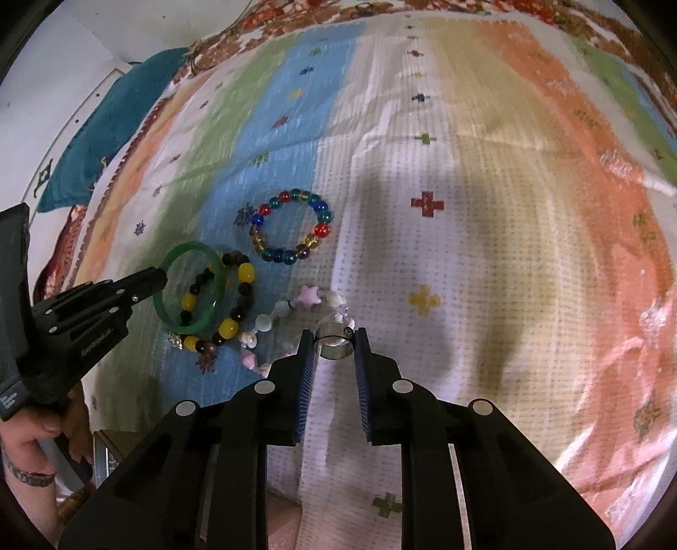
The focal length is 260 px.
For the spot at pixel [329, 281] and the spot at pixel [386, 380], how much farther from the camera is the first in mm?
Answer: The depth gap between the spot at pixel [386, 380] and the farther spot at pixel [329, 281] is 68mm.
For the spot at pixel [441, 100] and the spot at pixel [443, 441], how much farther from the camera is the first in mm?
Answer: The depth gap between the spot at pixel [443, 441] and the farther spot at pixel [441, 100] is 119mm.
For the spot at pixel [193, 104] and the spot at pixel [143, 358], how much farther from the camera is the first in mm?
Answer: The depth gap between the spot at pixel [143, 358] and the farther spot at pixel [193, 104] is 169mm.
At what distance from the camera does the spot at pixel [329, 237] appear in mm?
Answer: The spot at pixel [329, 237] is at a depth of 162mm.
